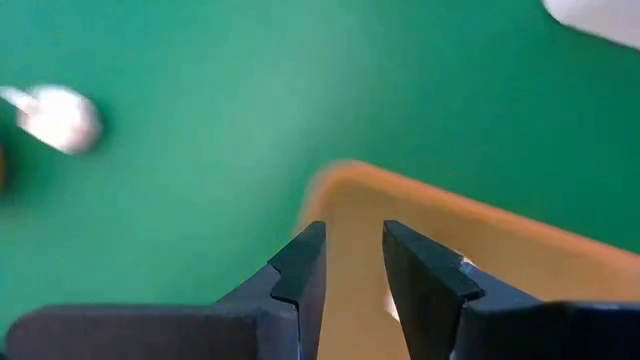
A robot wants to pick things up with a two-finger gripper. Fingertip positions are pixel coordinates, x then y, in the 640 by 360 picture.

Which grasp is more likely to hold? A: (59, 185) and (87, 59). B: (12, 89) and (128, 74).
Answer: A

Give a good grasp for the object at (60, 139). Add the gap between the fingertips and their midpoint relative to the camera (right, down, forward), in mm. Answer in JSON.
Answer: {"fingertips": [[66, 166], [81, 78]], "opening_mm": 56, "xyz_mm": [-158, -38, 204]}

